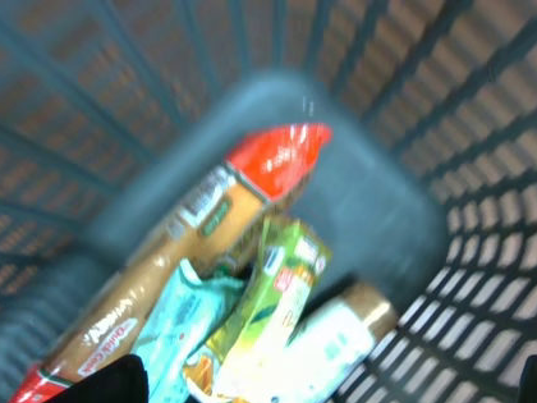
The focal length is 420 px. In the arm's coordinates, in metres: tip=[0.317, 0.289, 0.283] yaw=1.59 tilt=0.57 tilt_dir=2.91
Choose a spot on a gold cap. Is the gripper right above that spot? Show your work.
Gold cap: pixel (365, 300)
Going straight down, the gripper lands at: (280, 308)
Gap right in the picture: about 0.066 m
Gap up in the picture: about 0.004 m
Picture right, in the arm's axes = (cos(yaw), sin(yaw)) = (cos(1.59), sin(1.59)) = (-0.019, 1.000)
Picture up, in the arm's axes = (-sin(yaw), cos(yaw)) = (-1.000, -0.019)
Move = gap right * picture right + gap up * picture up = 0.066 * (-0.019, 1.000) + 0.004 * (-1.000, -0.019) = (-0.005, 0.066) m
Target = tip + move = (0.317, 0.289) + (-0.005, 0.066) = (0.312, 0.355) m
Length of the move = sqrt((-0.005)^2 + 0.066^2) = 0.066 m
Lined up (within 0.02 m)? 0.066 >= 0.02, so no
